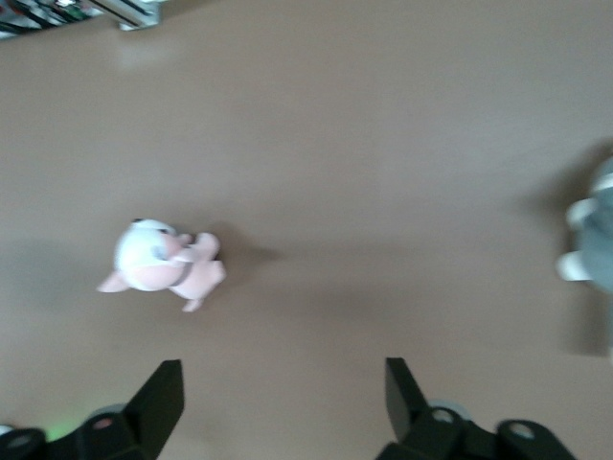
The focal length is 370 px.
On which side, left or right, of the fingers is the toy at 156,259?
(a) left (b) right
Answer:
a
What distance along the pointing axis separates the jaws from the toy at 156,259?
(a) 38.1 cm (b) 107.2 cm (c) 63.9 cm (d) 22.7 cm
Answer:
a
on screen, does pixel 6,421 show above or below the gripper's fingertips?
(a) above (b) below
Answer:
b
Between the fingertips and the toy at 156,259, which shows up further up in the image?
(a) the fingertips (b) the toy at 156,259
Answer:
b
